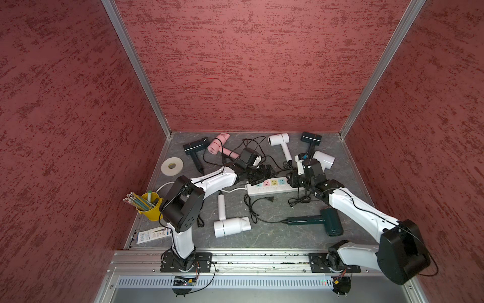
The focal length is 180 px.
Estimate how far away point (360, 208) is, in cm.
50.5
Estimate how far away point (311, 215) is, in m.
0.883
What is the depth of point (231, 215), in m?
0.885
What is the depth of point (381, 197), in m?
0.923
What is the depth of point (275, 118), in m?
1.162
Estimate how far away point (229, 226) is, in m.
0.789
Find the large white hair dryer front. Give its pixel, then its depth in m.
(225, 226), 0.778 m
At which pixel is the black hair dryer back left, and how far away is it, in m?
(191, 148), 1.074 m
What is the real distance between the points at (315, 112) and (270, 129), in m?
0.305
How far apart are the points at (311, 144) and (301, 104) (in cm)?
25.3
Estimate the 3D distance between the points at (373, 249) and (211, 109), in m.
0.991
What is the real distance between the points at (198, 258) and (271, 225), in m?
0.343
